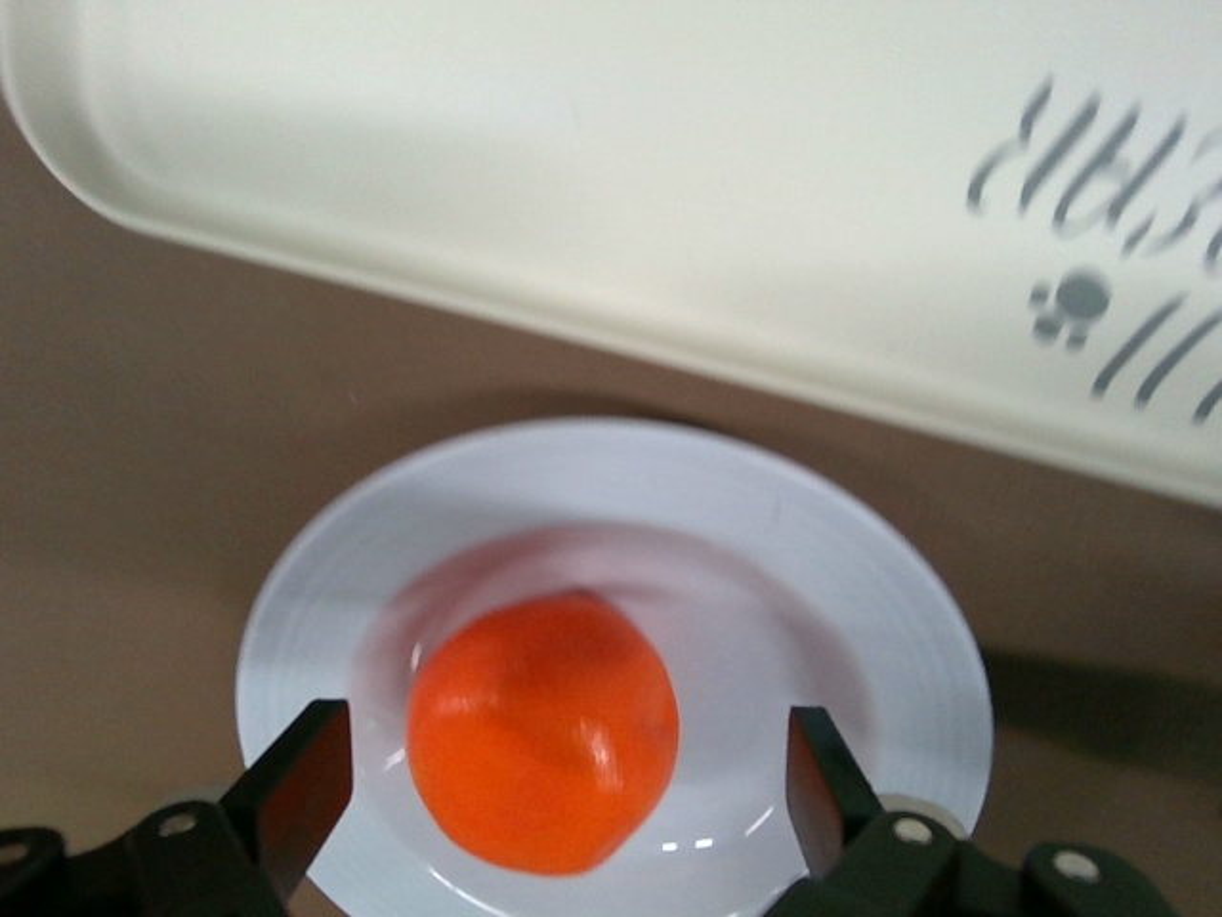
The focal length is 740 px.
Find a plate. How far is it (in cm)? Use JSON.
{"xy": [778, 597], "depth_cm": 21.6}
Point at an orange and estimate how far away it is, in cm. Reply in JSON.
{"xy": [545, 711], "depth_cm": 20.0}
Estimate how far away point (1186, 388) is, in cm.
19.4
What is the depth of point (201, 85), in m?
0.183
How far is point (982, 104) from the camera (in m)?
0.173
